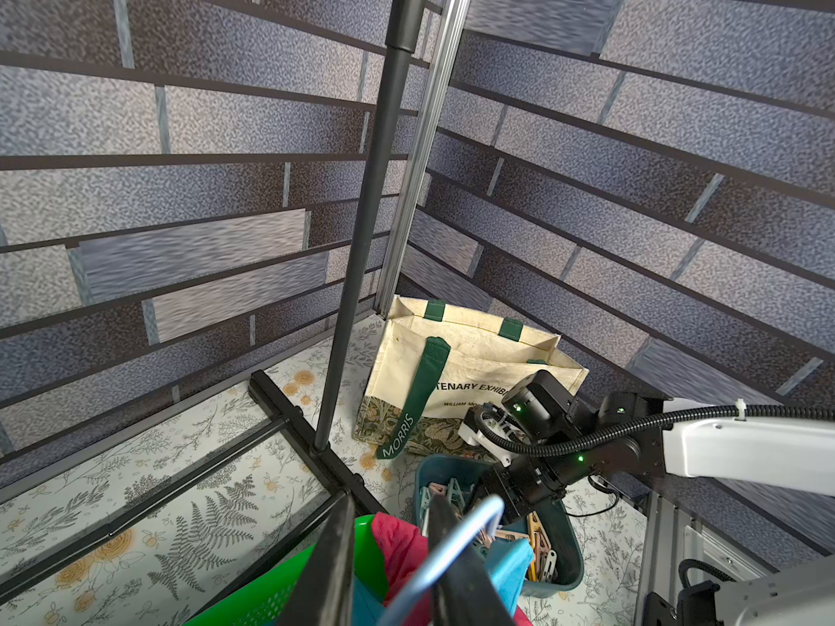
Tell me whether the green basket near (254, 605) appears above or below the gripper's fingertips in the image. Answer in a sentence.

In the image, the green basket near (254, 605) is below the gripper's fingertips.

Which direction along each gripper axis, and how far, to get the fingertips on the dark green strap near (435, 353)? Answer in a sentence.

The fingertips will meet the dark green strap near (435, 353) after a gripper-frame move of 7.4cm right, 20.7cm down and 38.8cm forward.

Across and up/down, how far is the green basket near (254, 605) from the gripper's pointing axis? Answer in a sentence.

The sideways and vertical offset from the gripper's axis to the green basket near (254, 605) is 13.4cm left and 32.1cm down.

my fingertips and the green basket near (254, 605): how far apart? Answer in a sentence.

The Euclidean distance from the gripper fingertips to the green basket near (254, 605) is 37.1cm.

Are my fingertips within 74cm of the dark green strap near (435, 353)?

yes

